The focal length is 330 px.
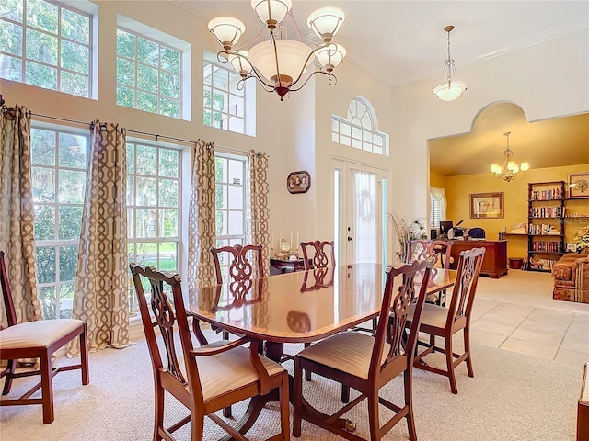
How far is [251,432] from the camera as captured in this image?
188 cm

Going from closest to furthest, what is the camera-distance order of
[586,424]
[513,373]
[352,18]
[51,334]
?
[586,424] < [51,334] < [513,373] < [352,18]

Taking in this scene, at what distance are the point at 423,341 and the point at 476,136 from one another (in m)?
5.89

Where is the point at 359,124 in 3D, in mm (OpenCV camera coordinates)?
(1071, -1587, 5445)

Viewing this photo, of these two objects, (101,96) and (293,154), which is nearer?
(101,96)

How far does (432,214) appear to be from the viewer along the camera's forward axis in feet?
30.0

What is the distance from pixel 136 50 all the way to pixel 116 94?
661 millimetres

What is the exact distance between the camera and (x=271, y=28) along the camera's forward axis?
82.4 inches

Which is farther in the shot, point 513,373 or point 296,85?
point 296,85

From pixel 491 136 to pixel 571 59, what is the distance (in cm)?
318

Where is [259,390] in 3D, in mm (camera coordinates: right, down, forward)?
(-164, 811, 1567)

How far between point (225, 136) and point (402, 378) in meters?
3.19

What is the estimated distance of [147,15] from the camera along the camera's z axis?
343cm

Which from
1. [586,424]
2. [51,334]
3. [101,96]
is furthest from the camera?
[101,96]

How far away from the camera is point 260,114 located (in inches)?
176

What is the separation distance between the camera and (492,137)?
7387 millimetres

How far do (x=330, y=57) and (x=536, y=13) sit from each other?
128 inches

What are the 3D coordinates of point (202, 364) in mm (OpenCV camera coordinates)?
(-460, 724, 1659)

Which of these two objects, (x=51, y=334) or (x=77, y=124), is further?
(x=77, y=124)

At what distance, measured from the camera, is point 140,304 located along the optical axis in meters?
1.57

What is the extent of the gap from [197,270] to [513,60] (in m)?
5.20

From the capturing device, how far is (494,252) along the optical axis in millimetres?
6820

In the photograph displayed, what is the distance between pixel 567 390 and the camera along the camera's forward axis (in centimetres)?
231
